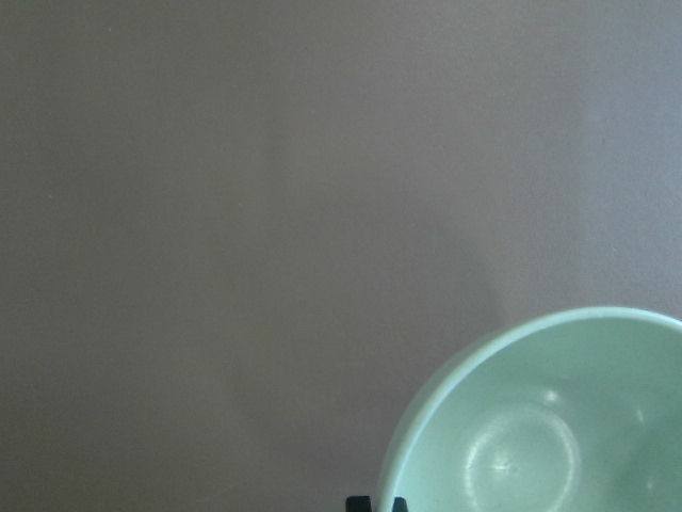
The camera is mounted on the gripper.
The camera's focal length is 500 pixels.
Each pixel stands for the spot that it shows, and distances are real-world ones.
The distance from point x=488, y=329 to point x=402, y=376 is 0.050 m.
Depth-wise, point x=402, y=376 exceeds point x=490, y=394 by 0.053 m.
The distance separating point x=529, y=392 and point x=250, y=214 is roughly 0.145 m.
